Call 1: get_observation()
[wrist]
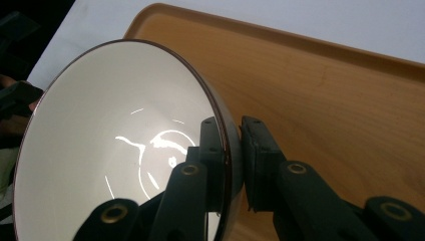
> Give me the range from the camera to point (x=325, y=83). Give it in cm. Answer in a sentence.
The depth is 19 cm.
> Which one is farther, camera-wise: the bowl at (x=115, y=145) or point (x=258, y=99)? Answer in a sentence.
It would be point (x=258, y=99).
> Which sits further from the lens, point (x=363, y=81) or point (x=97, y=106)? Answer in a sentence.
I'd go with point (x=363, y=81).
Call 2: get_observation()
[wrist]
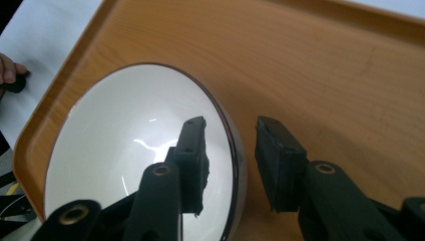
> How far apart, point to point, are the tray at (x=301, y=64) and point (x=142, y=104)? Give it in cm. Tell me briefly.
Estimated: 11 cm.
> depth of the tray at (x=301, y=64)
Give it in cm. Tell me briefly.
Approximately 15 cm.
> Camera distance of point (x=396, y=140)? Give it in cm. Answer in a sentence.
Point (x=396, y=140) sits about 12 cm away.
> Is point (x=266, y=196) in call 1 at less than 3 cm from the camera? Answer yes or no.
no
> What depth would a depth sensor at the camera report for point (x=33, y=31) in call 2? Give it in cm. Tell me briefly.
About 30 cm from the camera.
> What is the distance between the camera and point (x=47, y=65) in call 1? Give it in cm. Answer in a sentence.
Its depth is about 37 cm.
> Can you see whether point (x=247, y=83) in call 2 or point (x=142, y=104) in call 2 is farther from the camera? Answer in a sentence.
The farther one is point (x=247, y=83) in call 2.
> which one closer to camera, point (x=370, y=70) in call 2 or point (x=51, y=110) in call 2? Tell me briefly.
Point (x=370, y=70) in call 2, it seems.
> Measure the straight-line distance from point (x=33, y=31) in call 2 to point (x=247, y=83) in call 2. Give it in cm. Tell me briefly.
Approximately 32 cm.
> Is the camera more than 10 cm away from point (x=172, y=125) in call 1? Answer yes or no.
yes
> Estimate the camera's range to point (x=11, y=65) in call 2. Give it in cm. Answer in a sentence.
The camera is 26 cm from point (x=11, y=65) in call 2.
